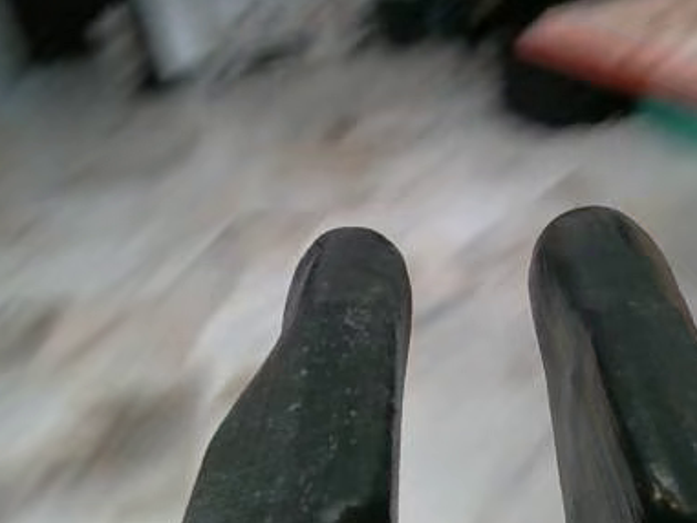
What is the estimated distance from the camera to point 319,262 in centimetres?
9.5

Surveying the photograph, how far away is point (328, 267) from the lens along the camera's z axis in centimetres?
8.9

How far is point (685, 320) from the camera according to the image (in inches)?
2.84

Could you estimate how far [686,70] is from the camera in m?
0.639

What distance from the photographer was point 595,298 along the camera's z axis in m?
0.076

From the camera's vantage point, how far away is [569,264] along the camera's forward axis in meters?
0.086

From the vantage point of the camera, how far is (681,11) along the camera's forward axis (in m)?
0.793
